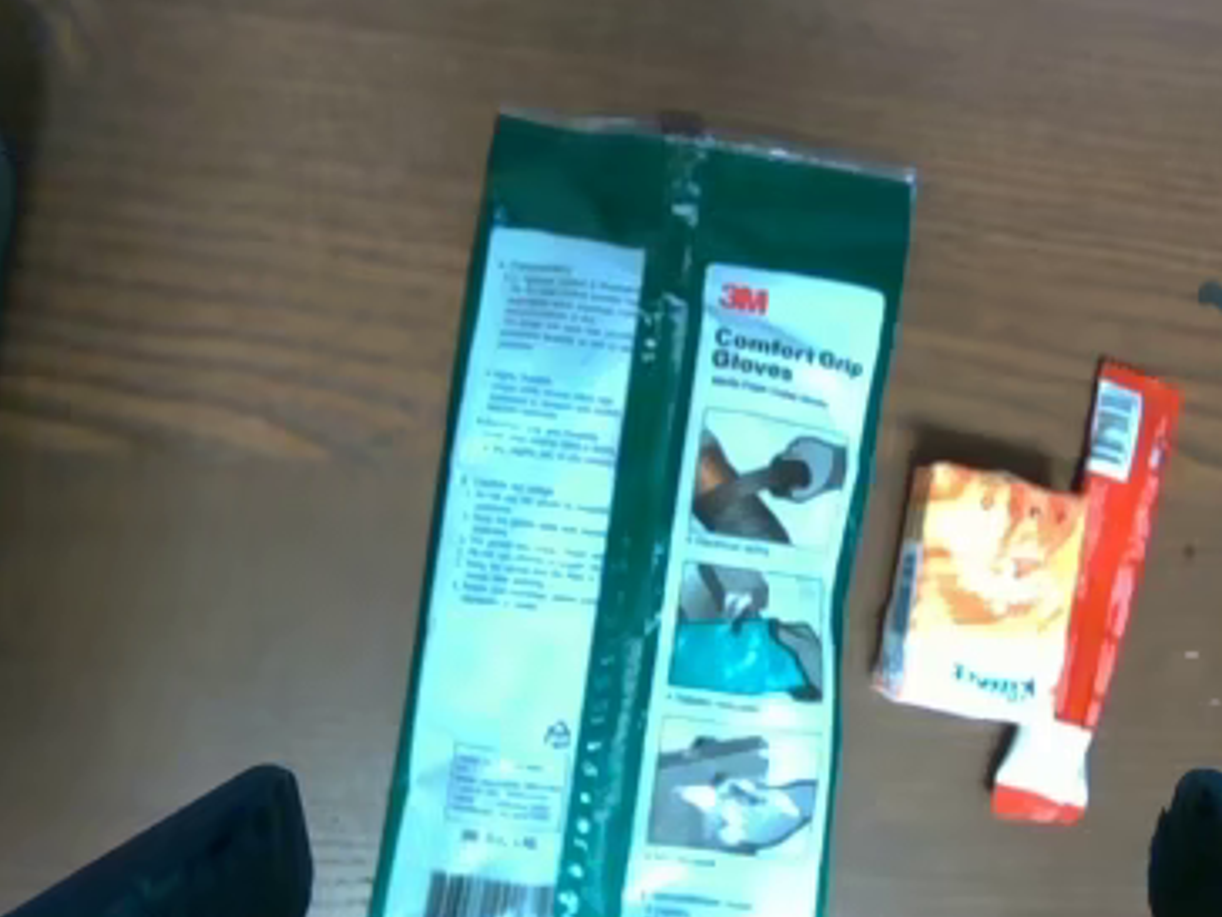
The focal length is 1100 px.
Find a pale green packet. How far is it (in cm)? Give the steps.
Pixel: (599, 895)
Opposite edges: (428, 575), (841, 626)
Size in pixels = √((841 − 428)² + (626 − 575)²) = 416 px
Real size ≈ 12.8 cm
Depth = focal length × real size / size in pixels = 1100 × 12.8 / 416 = 33.8 cm
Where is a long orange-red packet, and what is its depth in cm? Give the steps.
Pixel: (1039, 794)
Opposite edges: (1033, 822), (1141, 374)
Size in pixels = √((1141 − 1033)² + (822 − 374)²) = 461 px
Real size ≈ 15.5 cm
Depth = focal length × real size / size in pixels = 1100 × 15.5 / 461 = 37.0 cm
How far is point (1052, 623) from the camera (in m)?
0.34
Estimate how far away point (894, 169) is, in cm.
37.6
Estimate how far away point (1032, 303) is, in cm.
37.9
